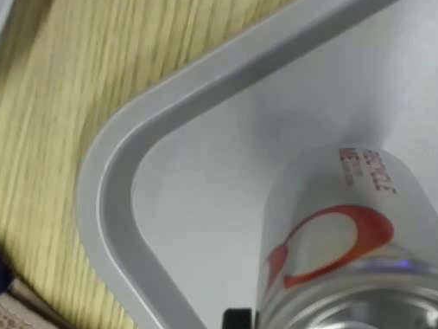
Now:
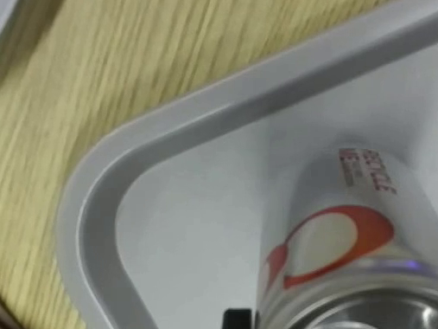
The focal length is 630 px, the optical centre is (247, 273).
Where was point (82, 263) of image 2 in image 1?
[105, 239]
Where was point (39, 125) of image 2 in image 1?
[47, 111]
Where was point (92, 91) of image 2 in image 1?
[94, 72]
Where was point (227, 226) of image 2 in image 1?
[238, 188]
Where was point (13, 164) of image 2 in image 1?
[26, 153]
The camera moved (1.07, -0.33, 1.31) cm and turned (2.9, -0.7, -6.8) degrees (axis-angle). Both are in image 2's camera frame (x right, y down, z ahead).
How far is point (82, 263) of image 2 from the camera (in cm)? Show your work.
Same point in image 1: (105, 239)
Lens distortion: small
With the camera's turn undone = (105, 239) rotated by (-2.9, 0.7, 6.8) degrees = (116, 255)
Disparity in x = 116 - 82 = 34 px
Pixels from centre = 116 - 247 = -131 px
Depth = (focal length * move right - pixels from centre * move ahead) / disparity = (630 * 1.07 - (-131) * 1.31) / 34 = (674.1 - (-171.61)) / 34 = 845.71 / 34 = 24.9 cm
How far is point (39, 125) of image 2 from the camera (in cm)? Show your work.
Same point in image 1: (47, 111)
Lens distortion: small
With the camera's turn undone = (47, 111) rotated by (-2.9, 0.7, 6.8) degrees = (76, 123)
Disparity in x = 76 - 39 = 37 px
Pixels from centre = 76 - 247 = -171 px
Depth = (focal length * move right - pixels from centre * move ahead) / disparity = (630 * 1.07 - (-171) * 1.31) / 37 = (674.1 - (-224.01)) / 37 = 898.11 / 37 = 24.3 cm
